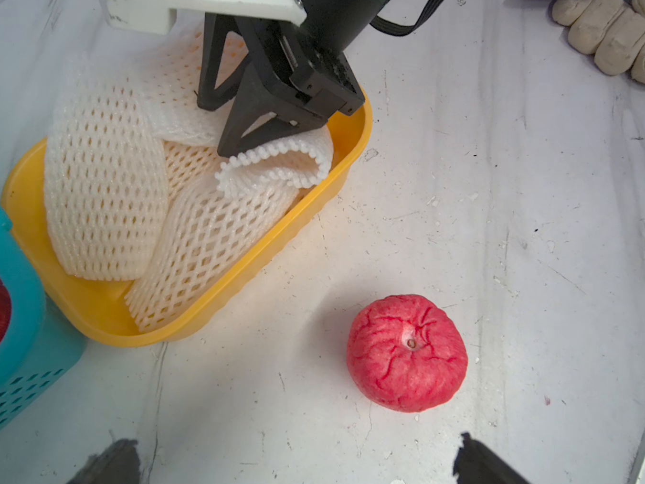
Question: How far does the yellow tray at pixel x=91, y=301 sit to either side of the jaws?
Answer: 13.7cm left to line up with the yellow tray at pixel x=91, y=301.

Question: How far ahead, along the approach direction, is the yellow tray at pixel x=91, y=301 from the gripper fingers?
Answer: Approximately 11.8cm.

